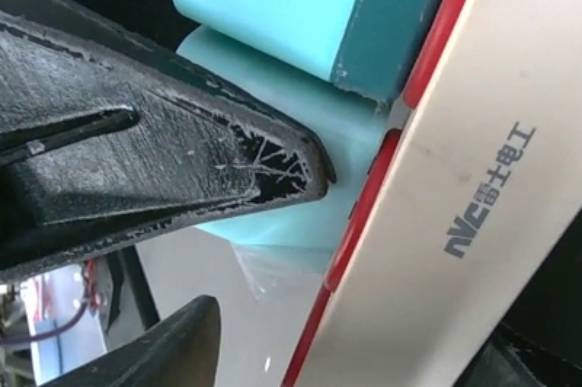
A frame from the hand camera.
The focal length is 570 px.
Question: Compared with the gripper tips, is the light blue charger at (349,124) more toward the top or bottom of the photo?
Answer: top

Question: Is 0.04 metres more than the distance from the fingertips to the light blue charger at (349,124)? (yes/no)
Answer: no

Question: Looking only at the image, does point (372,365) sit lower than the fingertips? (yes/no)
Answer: yes

